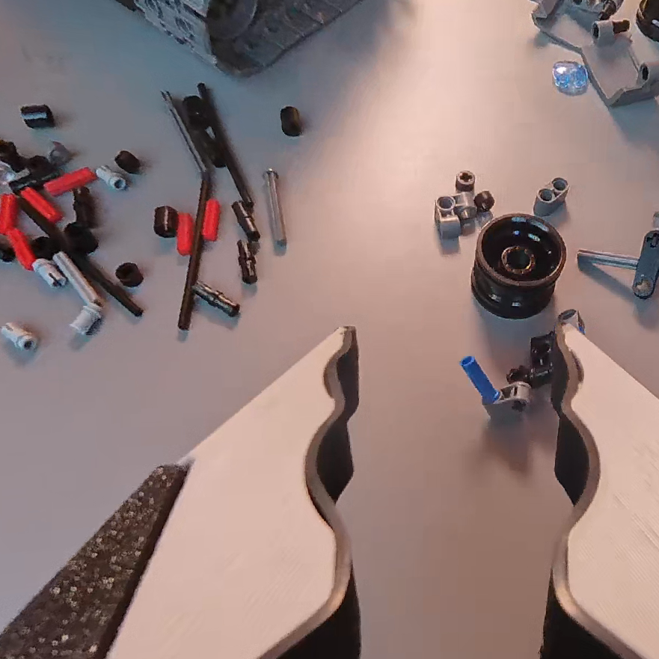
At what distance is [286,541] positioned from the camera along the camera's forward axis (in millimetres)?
81

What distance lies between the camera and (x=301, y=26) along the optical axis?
11.21 inches

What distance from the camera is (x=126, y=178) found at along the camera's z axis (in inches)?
9.93

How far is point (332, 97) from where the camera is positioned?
267mm

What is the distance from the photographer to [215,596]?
0.244ft

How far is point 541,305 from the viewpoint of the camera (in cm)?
20.2

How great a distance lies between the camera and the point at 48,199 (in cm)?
25.0

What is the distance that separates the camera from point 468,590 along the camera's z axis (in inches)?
6.35
